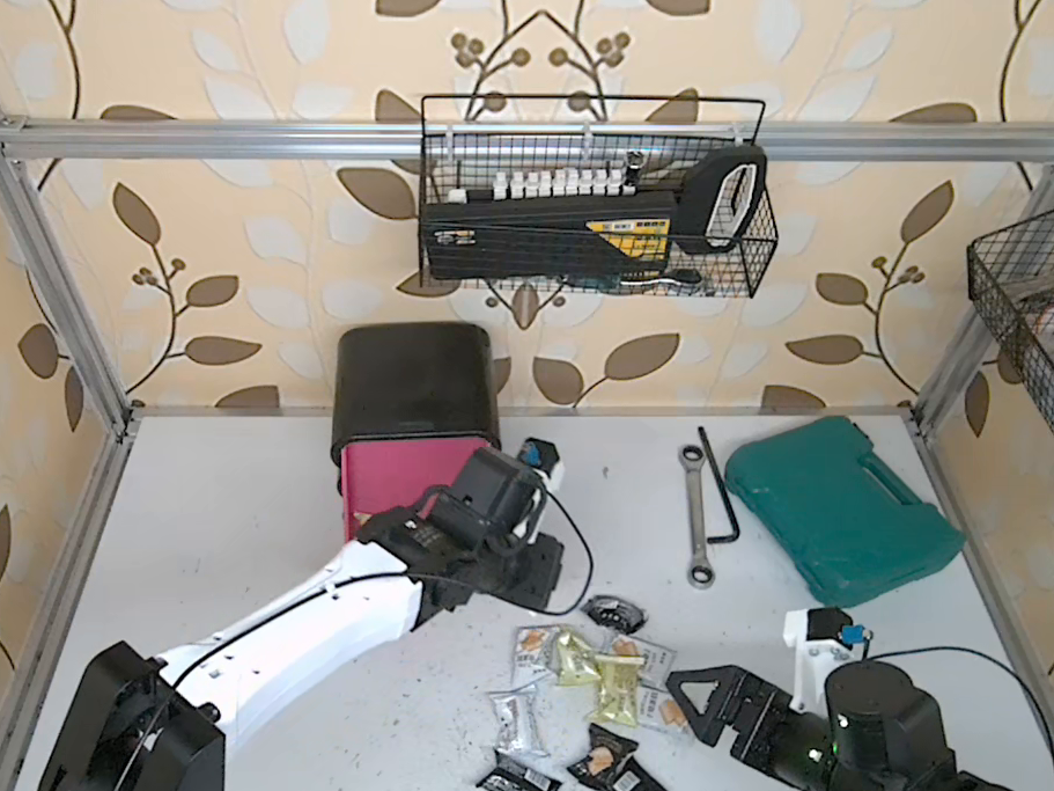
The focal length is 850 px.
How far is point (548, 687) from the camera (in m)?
0.959
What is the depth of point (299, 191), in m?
0.999
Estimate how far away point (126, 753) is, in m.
0.504
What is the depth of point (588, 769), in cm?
87.3
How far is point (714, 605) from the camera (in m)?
1.028
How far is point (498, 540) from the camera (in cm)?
68.1
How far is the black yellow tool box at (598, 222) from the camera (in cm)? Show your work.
Edge pixels: (592, 167), (604, 278)
Real size: about 10.8 cm
Apparent size = sqrt((604 - 592)^2 + (278 - 167)^2) = 112 px
Depth = focal length * real size / apparent size = 850 * 10.8 / 112 = 82.0 cm
